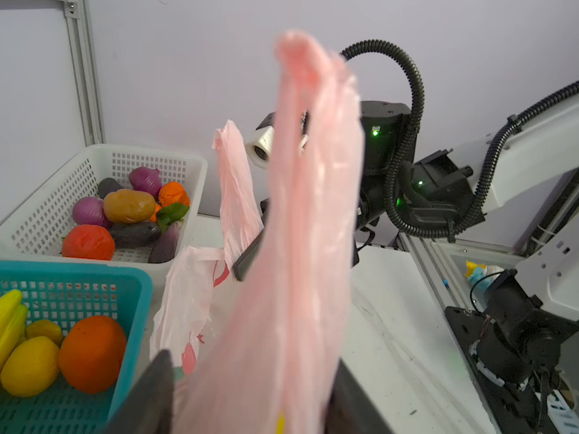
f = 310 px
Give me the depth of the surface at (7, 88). Maybe 0.396 m.
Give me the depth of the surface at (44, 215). Maybe 0.460 m.
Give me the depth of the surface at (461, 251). Maybe 0.767 m.
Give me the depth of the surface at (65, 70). Maybe 0.512 m.
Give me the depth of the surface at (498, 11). Maybe 0.538 m.
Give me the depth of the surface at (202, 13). Maybe 0.518 m.
